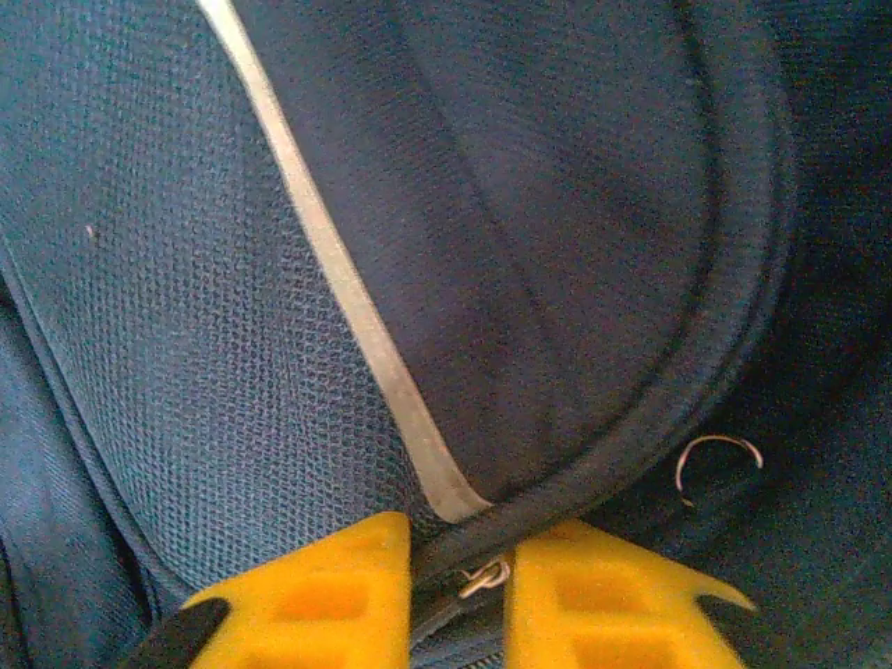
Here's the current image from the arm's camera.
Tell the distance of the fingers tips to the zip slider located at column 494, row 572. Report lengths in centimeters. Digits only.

0.9

